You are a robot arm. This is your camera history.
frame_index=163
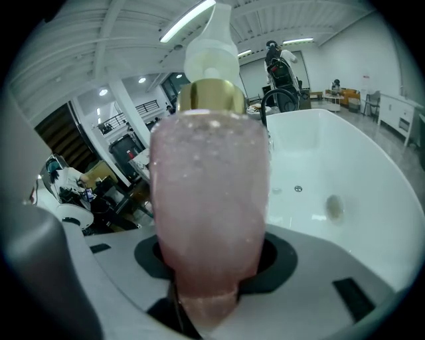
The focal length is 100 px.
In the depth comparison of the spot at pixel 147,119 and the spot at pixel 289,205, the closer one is the spot at pixel 289,205.
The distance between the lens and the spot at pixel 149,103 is 6.51 metres.
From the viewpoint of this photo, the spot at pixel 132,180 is 1.88 metres away.
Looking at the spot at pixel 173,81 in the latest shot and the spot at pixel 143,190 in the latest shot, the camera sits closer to the spot at pixel 143,190 in the latest shot.
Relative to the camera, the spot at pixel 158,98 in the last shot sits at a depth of 6.88 metres.
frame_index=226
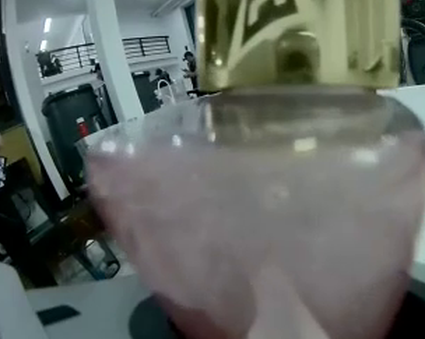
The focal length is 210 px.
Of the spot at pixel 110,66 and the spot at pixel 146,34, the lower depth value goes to the spot at pixel 110,66.
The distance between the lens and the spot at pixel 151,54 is 8.29 metres.
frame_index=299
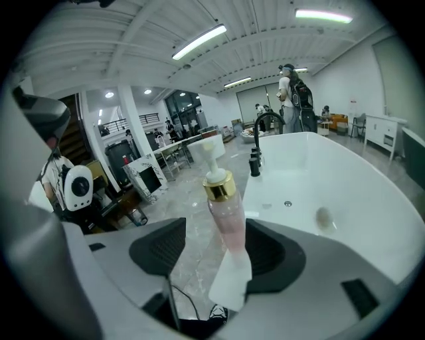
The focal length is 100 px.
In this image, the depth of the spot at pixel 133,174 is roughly 1.37 metres.
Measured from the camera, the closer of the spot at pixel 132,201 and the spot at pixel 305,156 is the spot at pixel 305,156.
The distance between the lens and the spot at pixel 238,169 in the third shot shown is 1.87 metres.
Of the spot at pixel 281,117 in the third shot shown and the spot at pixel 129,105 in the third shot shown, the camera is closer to the spot at pixel 281,117 in the third shot shown.
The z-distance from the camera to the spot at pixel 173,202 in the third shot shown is 1.48 metres.
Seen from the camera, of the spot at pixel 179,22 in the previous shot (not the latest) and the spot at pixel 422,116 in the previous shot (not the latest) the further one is the spot at pixel 179,22 in the previous shot (not the latest).
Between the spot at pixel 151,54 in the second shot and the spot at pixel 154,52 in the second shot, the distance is 0.19 metres.
